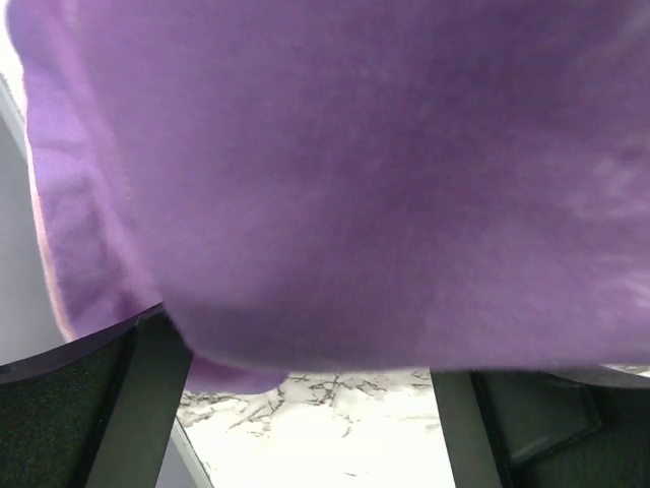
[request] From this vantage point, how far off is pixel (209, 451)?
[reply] It's roughly 22.6 centimeters from the lens.
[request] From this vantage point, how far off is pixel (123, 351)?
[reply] It's roughly 9.2 centimeters from the lens.
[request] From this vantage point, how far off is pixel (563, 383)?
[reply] It's roughly 6.3 centimeters from the lens.
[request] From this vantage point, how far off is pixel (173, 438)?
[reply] It's roughly 22.7 centimeters from the lens.
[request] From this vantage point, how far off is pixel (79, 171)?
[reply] It's roughly 17.7 centimeters from the lens.
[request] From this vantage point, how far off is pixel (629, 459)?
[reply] It's roughly 5.2 centimeters from the lens.
